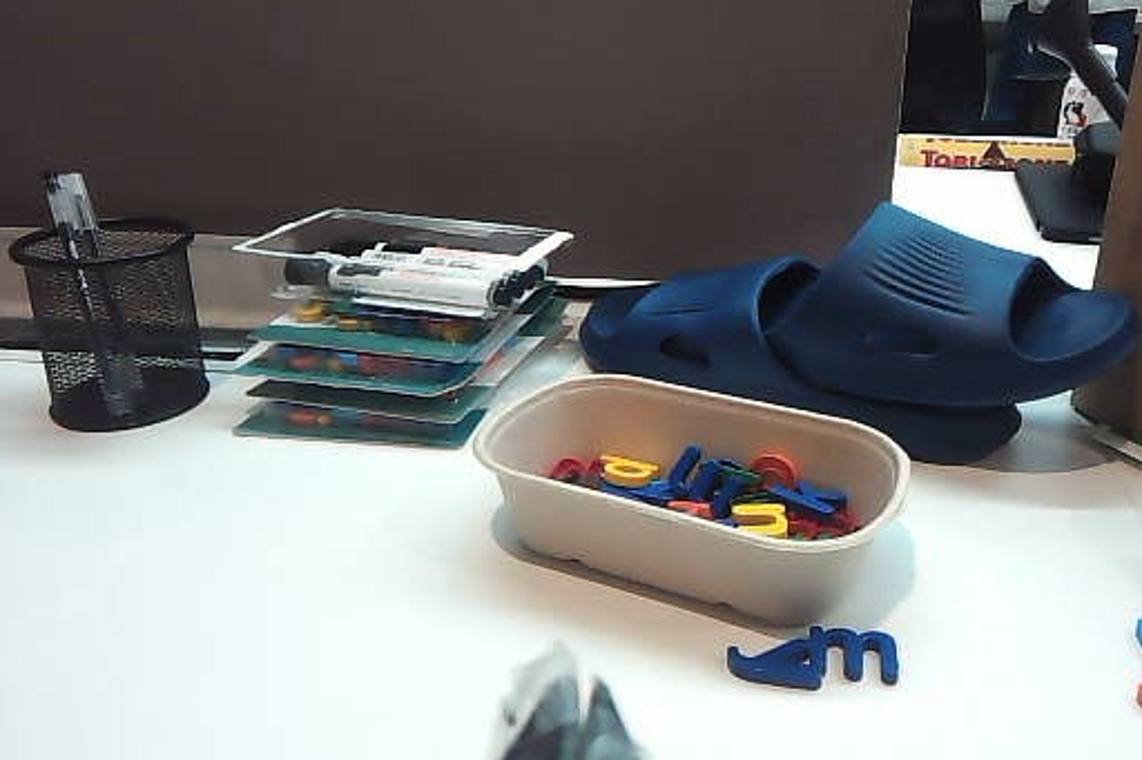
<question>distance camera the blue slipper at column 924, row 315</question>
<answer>518 mm</answer>
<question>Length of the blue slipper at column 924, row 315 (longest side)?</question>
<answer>147 mm</answer>
